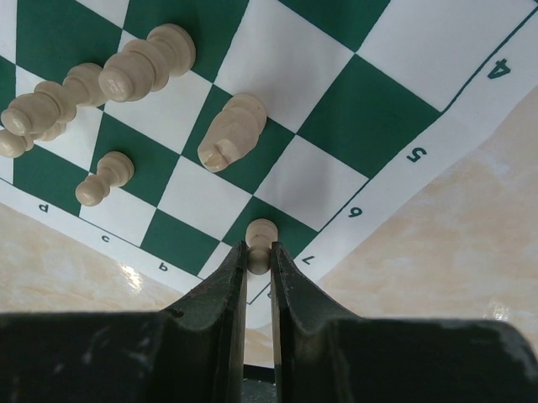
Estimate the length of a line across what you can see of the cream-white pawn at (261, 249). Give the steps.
True size: about 2.7 cm
Opposite edges: (261, 218), (261, 274)
Apparent size = 274 - 218 = 56 px
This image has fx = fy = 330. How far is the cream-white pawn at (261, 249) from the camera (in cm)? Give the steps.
Depth = focal length * true size / apparent size = 330 * 2.7 / 56 = 15.9 cm
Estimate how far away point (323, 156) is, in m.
0.135
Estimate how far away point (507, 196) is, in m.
0.132
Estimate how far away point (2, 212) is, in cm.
19.6
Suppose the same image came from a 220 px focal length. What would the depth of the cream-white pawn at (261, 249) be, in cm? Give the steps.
Depth = focal length * true size / apparent size = 220 * 2.7 / 56 = 10.6 cm
